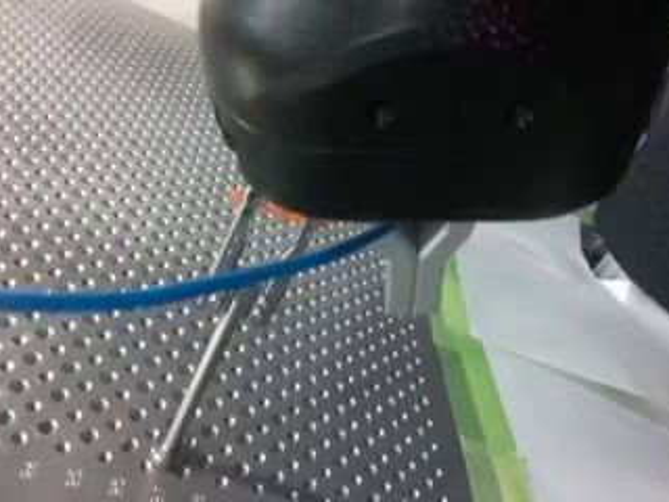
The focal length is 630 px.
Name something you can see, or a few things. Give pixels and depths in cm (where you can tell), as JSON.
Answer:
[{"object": "thin post", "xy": [208, 367], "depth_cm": 29.8}, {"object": "blue cable", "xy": [126, 293]}]

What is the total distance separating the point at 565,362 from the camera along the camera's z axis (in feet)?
1.921

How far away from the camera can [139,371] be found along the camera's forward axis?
0.371 meters

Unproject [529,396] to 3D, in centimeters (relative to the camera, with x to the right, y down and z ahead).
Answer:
(16.1, 12.0, 51.4)

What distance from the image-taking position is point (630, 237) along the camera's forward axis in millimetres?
850

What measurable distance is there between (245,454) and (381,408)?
0.110 m

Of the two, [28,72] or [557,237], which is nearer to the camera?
[28,72]

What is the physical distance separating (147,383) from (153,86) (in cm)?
38.9

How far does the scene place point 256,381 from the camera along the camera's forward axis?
0.401 metres

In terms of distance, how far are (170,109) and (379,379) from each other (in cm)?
35.5

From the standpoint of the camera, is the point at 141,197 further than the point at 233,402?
Yes

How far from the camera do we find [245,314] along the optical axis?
28.0 cm

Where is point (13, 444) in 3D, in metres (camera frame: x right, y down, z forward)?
(-0.152, 0.092, 0.307)

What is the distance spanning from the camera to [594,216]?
94.8 centimetres

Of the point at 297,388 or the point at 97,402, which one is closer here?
the point at 97,402

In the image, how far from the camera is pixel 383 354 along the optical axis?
47.6cm

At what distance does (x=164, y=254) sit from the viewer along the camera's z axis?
0.462m

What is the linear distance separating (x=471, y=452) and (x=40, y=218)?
0.332m
